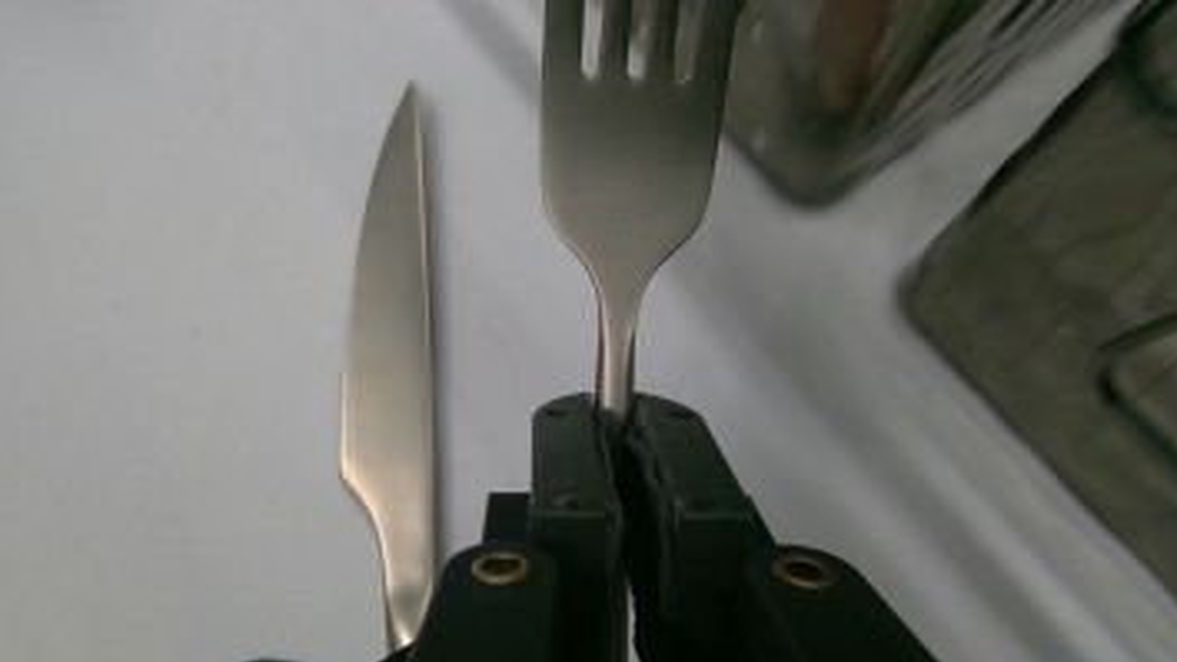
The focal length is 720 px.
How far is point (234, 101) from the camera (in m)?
0.187
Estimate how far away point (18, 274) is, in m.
0.181
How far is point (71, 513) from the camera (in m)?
0.165
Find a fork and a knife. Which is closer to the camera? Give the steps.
Fork: pixel (630, 158), depth ≈ 9.7 cm
Knife: pixel (390, 384), depth ≈ 16.4 cm
Compare the depths: 9.7 < 16.4
Closer to the camera: fork
